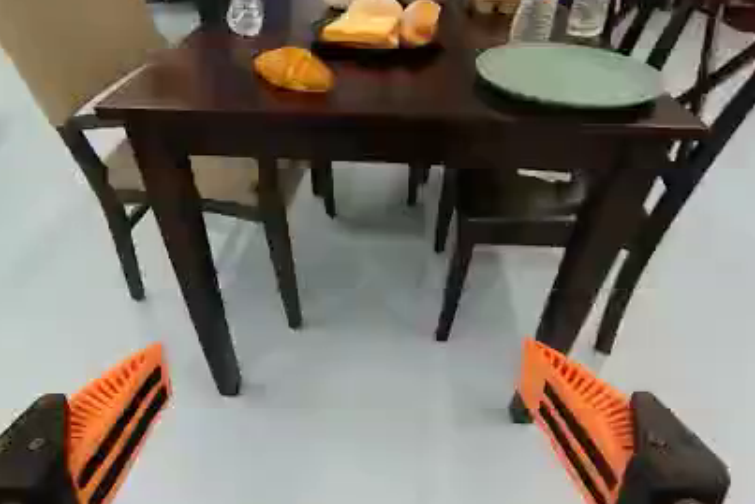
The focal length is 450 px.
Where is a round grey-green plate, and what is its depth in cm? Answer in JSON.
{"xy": [574, 77], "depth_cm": 64.5}
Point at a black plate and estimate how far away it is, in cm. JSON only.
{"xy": [381, 47], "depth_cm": 73.8}
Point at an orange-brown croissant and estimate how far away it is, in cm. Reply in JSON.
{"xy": [293, 68], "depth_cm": 62.0}
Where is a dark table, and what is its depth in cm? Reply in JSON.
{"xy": [383, 115], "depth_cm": 57.5}
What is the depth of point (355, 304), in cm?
129.5
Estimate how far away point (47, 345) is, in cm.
121.9
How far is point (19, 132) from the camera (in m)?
2.22
